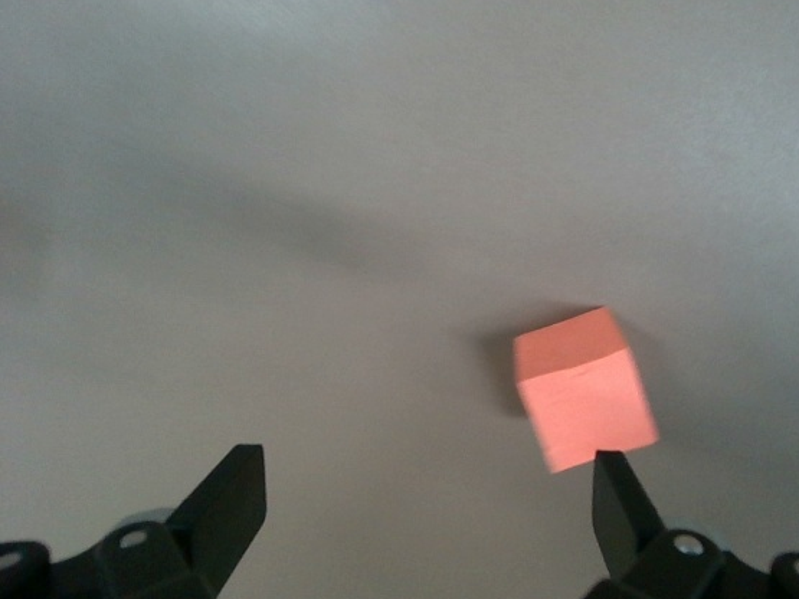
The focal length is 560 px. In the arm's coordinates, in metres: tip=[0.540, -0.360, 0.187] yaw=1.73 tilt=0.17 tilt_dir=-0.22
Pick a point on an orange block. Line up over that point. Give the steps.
Orange block: at (578, 377)
Spot straight below the gripper: (467, 296)
Error right in the image ≈ 0.061 m
Error up in the image ≈ -0.028 m
Image right, in the arm's axes = (cos(yaw), sin(yaw)) = (cos(1.73), sin(1.73)) = (-0.159, 0.987)
Image up, in the arm's axes = (-sin(yaw), cos(yaw)) = (-0.987, -0.159)
Move = error right × image right + error up × image up = 0.061 × (-0.159, 0.987) + (-0.028) × (-0.987, -0.159) = (0.018, 0.065) m
Target = tip + move = (0.540, -0.360) + (0.018, 0.065) = (0.558, -0.295) m
Distance to move = √(0.018² + 0.065²) = 0.067 m
Lined up to begin with (within 0.02 m)? 0.067 ≥ 0.02, so no
